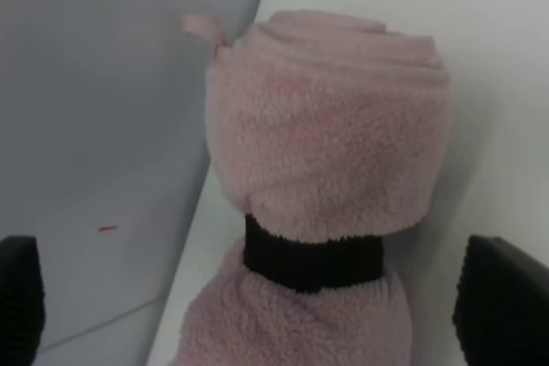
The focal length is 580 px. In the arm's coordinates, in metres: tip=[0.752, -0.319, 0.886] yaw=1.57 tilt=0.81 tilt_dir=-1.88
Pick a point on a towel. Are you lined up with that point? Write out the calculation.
Towel: at (325, 142)
Going straight down, the gripper lands at: (531, 164)
Offset right in the picture ≈ -0.044 m
Offset up in the picture ≈ 0.013 m
Picture right, in the arm's axes = (cos(yaw), sin(yaw)) = (cos(1.57), sin(1.57)) = (0.001, 1.000)
Picture up, in the arm's axes = (-sin(yaw), cos(yaw)) = (-1.000, 0.001)
Move = offset right × picture right + offset up × picture up = -0.044 × (0.001, 1.000) + 0.013 × (-1.000, 0.001) = (-0.013, -0.044) m
Goal = tip + move = (0.752, -0.319) + (-0.013, -0.044) = (0.739, -0.363) m
Distance to move = √((-0.013)² + (-0.044)²) = 0.046 m
Lined up (within 0.02 m)? 0.046 ≥ 0.02, so no
